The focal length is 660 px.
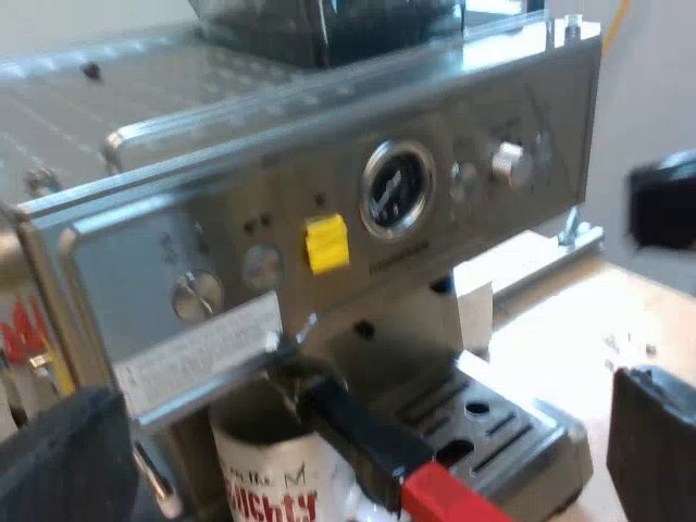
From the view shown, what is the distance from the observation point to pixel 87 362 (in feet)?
0.748

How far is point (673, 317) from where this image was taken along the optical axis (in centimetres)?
68.2

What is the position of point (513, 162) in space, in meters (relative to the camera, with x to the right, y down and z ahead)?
(0.076, -0.056, 0.322)

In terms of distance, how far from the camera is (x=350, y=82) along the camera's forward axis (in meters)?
0.281

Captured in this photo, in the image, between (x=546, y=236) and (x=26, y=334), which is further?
(x=546, y=236)

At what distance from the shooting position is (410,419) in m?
0.492

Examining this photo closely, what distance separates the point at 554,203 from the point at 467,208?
7.2cm

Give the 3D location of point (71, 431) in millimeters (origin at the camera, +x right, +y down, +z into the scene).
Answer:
(-43, 23, 99)

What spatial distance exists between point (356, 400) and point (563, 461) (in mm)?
227

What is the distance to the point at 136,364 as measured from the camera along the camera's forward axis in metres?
0.237

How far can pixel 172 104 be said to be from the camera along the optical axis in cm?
28.6

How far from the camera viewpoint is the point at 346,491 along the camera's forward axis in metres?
0.394

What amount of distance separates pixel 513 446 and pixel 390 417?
92 mm

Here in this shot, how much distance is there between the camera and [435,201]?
30.9 cm

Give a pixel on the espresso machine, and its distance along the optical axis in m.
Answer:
(326, 179), 0.263 m

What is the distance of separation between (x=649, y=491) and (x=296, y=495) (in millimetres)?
291

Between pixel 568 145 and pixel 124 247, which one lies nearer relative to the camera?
pixel 124 247

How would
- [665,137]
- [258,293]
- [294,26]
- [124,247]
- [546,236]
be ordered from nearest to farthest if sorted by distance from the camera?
[124,247]
[258,293]
[294,26]
[546,236]
[665,137]
